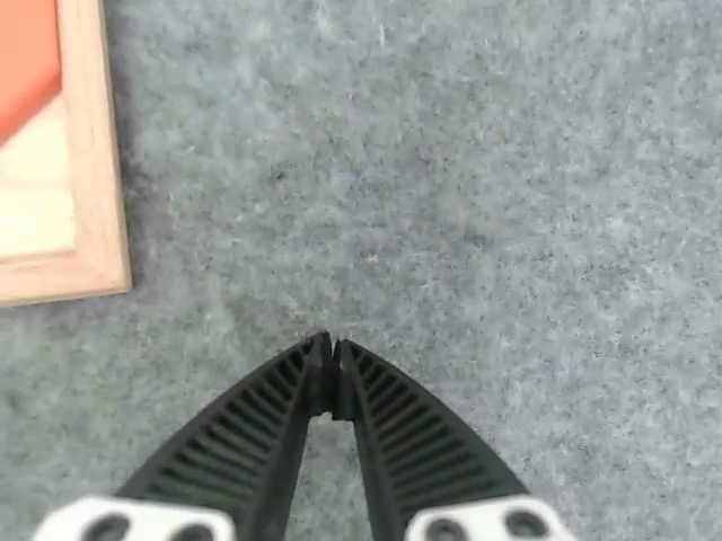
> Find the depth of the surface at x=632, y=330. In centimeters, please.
Close to 17.3 centimeters.
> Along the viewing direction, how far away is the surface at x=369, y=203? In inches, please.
Somewhere near 6.1 inches.
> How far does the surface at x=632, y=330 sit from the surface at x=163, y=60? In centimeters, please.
roughly 17.0 centimeters
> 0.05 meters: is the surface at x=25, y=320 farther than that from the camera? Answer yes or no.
Yes
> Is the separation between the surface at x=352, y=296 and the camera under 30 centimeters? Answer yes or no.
Yes
